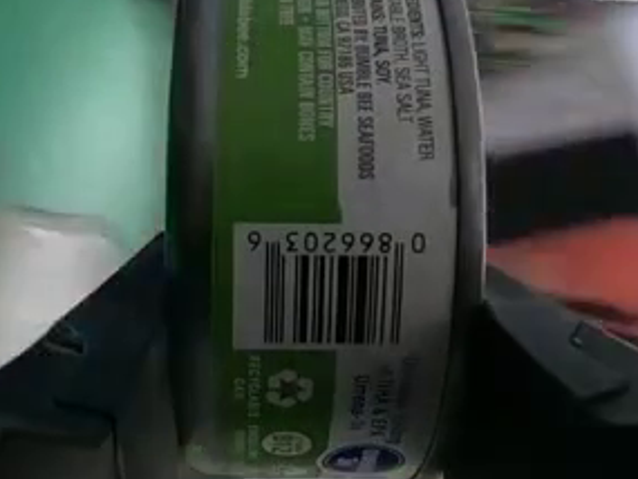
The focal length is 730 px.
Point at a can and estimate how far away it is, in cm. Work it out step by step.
Position in the image: (325, 104)
Opposite edges: (169, 203), (482, 203)
Apparent span = 482 - 169 = 313 px
True span ≈ 3.3 cm
Depth = focal length × true span / apparent span = 730 × 3.3 / 313 = 7.7 cm
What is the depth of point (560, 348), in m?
0.07
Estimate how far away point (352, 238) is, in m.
0.07
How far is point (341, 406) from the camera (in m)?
0.08
